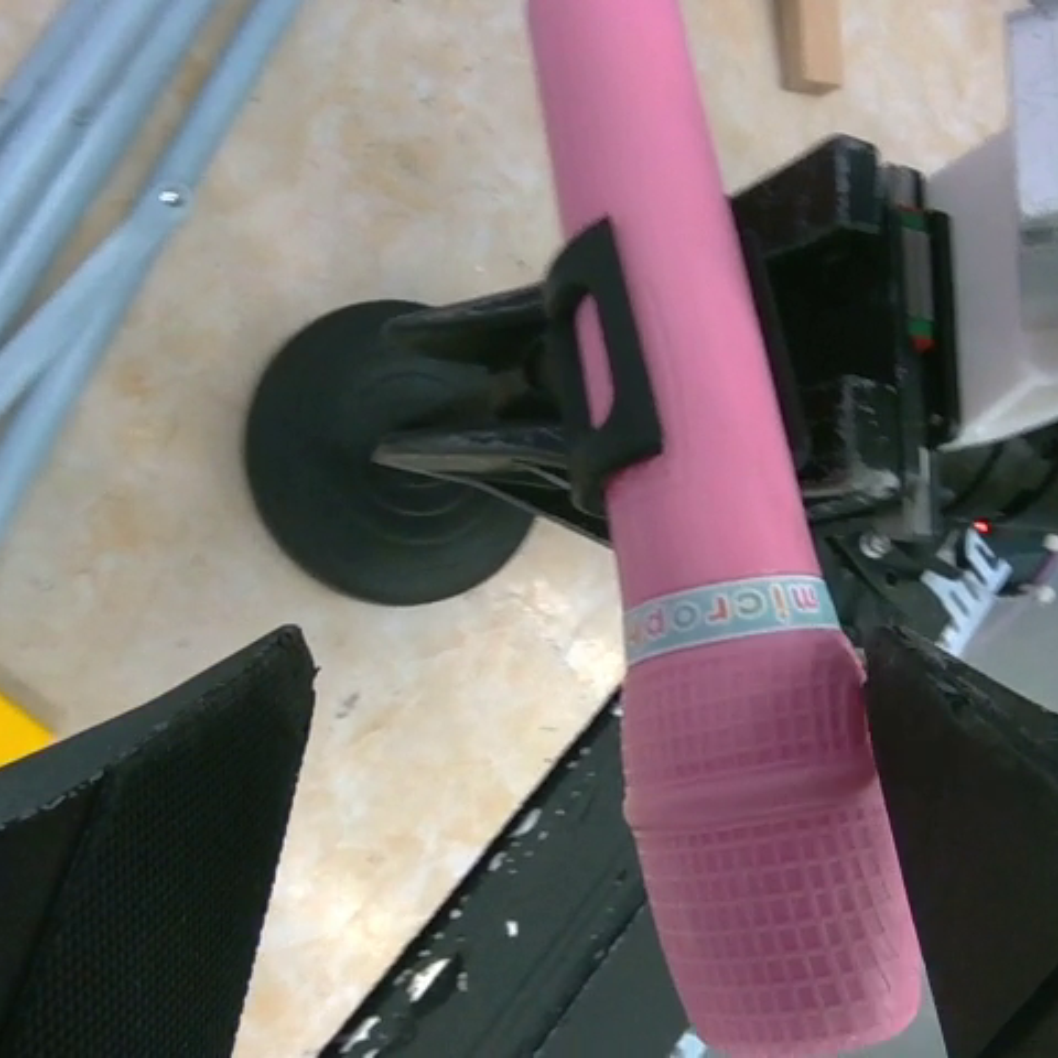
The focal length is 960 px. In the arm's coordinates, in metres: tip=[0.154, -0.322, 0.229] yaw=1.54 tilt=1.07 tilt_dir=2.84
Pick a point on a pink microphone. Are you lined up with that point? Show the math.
Pink microphone: pixel (750, 776)
Where the gripper would land, going straight down: (319, 655)
Gap right in the picture: about 0.016 m
Gap up in the picture: about -0.018 m
Picture right, in the arm's axes = (cos(yaw), sin(yaw)) = (cos(1.54), sin(1.54)) = (0.031, 1.000)
Picture up, in the arm's axes = (-sin(yaw), cos(yaw)) = (-1.000, 0.031)
Move = gap right * picture right + gap up * picture up = 0.016 * (0.031, 1.000) + (-0.018) * (-1.000, 0.031) = (0.018, 0.015) m
Target = tip + move = (0.154, -0.322) + (0.018, 0.015) = (0.172, -0.307) m
Length of the move = sqrt(0.018^2 + 0.015^2) = 0.023 m
Lined up (within 0.02 m)? 0.023 >= 0.02, so no
